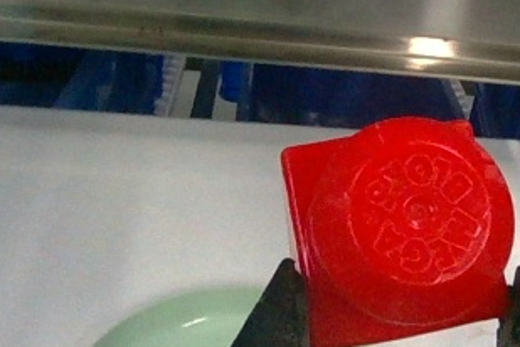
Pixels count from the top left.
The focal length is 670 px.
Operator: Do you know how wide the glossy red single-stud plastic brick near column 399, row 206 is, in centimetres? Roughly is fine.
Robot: About 3 centimetres, judging by the image.
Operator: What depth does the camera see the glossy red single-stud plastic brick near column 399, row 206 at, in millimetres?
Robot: Looks like 96 millimetres.
